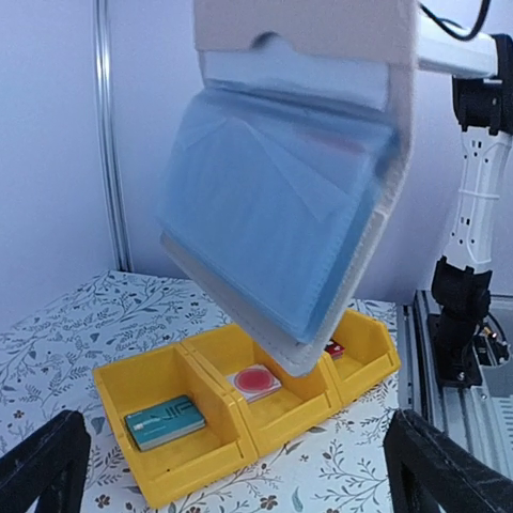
In the direction the gripper is pointing, how far off is the teal credit card, in centimeters?

Roughly 20.5 centimeters.

how far is the red circle away from the gripper tips
(Unit: centimeters)

Roughly 39.0 centimeters.

How far do the fingertips need to slide left or right to match up with the teal credit card, in centimeters?

8.4 centimeters to the left.

